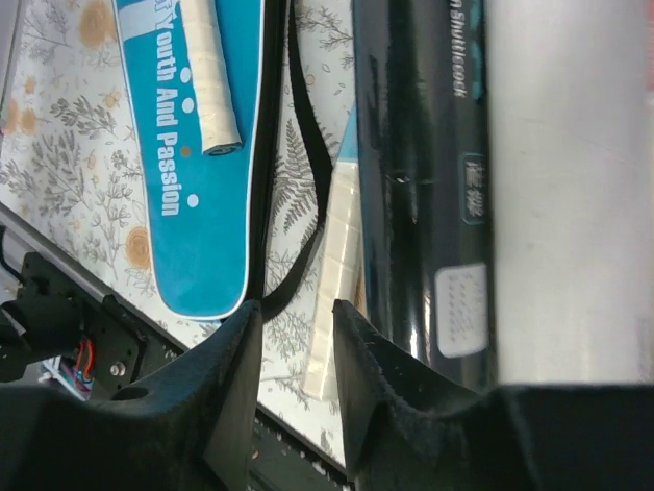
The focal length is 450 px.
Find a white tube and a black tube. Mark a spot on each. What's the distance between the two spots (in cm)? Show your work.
White tube: at (566, 46), depth ≈ 19.0 cm
Black tube: at (419, 37), depth ≈ 22.1 cm
Difference across the image ≈ 5.8 cm
Depth difference = 22.1 − 19.0 = 3.1 cm
Total distance = √(difference across the image² + depth difference²) = √(5.8² + 3.1²) = 6.6 cm
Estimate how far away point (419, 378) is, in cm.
8.3
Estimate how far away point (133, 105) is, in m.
0.38
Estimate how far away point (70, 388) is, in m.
0.49
